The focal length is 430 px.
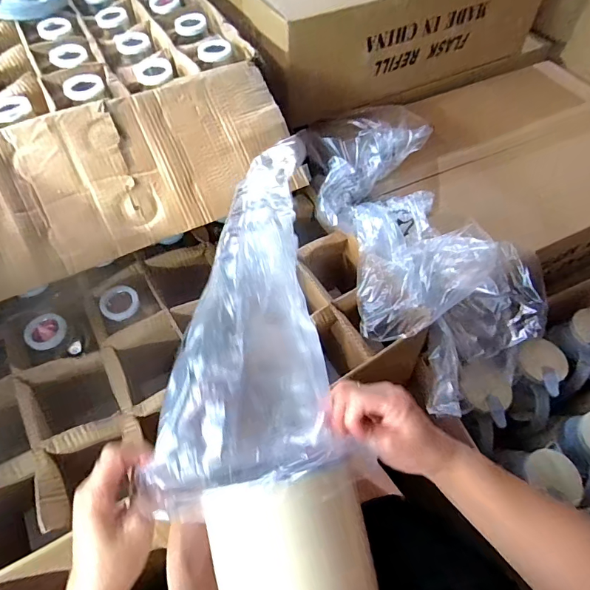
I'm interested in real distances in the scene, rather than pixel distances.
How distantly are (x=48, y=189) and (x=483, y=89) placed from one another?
1032 millimetres

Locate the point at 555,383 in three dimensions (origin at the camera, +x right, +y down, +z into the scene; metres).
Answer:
(0.458, 0.155, 0.756)

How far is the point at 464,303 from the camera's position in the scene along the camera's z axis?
69.0 centimetres

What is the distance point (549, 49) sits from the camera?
1125 millimetres

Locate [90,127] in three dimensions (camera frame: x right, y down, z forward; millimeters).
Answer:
(-294, -241, 619)

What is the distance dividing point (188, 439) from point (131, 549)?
0.094 m

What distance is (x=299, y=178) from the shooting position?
69.2cm

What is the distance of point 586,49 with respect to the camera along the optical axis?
1.053m

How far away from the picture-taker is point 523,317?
0.631 meters

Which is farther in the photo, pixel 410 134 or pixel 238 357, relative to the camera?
pixel 410 134

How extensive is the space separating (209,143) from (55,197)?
23.5 centimetres

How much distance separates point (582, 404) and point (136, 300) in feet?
2.847

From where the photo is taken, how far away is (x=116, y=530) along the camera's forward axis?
0.324 m

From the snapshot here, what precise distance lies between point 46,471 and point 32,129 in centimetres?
45.6

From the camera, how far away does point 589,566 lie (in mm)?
345

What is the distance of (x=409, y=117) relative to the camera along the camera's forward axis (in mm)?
813

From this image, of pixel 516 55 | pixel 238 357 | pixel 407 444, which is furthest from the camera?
pixel 516 55

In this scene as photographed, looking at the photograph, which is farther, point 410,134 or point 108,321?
point 410,134

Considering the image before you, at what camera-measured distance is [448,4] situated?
860mm

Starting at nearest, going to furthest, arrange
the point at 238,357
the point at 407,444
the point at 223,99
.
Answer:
the point at 238,357 < the point at 407,444 < the point at 223,99

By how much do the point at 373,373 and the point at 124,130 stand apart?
55.1 centimetres

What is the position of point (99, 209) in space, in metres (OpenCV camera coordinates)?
(-0.281, -0.123, 0.619)

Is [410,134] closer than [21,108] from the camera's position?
No
